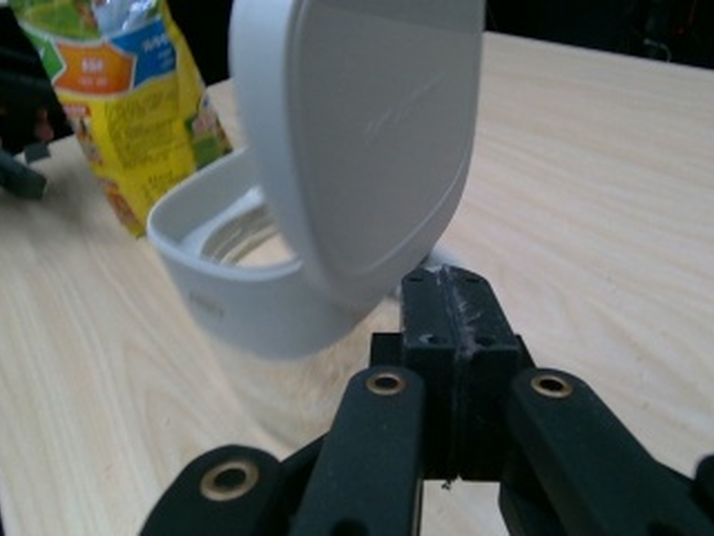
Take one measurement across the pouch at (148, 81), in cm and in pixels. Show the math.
Real size ≈ 8.2 cm
Edge pixels: (70, 121), (192, 60)
Size in the image = √((192 − 70)² + (121 − 60)²) = 136 px
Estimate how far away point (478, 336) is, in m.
0.08
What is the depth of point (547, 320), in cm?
24.4
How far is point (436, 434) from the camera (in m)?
0.08
